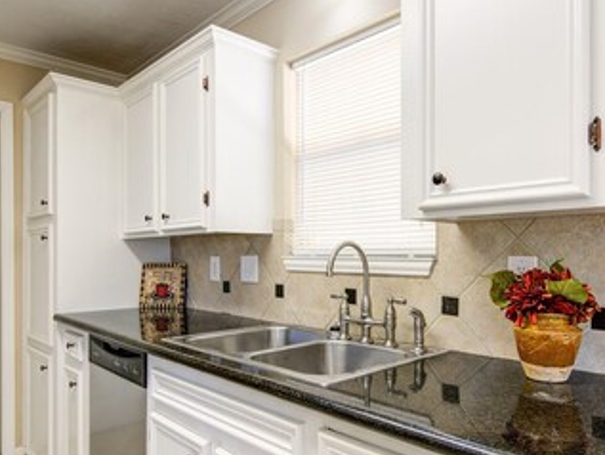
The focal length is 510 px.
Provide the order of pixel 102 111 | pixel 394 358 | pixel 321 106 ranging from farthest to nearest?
1. pixel 102 111
2. pixel 321 106
3. pixel 394 358

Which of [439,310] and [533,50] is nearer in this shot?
[533,50]

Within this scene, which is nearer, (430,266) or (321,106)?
(430,266)

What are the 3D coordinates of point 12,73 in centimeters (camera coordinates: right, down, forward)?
(-175, -92, 317)

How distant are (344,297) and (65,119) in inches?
73.3

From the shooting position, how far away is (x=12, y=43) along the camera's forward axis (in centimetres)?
308

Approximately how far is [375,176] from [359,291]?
1.50 feet

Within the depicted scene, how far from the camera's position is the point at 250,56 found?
2.36 metres

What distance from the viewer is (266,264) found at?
8.07ft

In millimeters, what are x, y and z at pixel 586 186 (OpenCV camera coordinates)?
(623, -87, 1118)

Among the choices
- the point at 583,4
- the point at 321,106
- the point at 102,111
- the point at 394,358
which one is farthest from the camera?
the point at 102,111

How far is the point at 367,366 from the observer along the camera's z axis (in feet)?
5.70

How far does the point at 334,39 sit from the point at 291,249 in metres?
0.92

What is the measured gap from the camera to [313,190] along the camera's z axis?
229 centimetres

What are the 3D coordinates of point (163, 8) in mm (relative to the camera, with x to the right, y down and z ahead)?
(-703, -1102, 2662)

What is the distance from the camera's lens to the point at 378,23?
198cm

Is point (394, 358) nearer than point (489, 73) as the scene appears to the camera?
No

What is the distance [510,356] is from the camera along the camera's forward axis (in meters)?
1.52

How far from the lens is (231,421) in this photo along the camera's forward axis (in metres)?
1.44

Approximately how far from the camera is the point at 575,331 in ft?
4.03

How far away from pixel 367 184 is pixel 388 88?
1.22 ft

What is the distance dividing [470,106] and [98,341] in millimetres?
1794

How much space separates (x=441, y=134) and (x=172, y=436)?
128cm
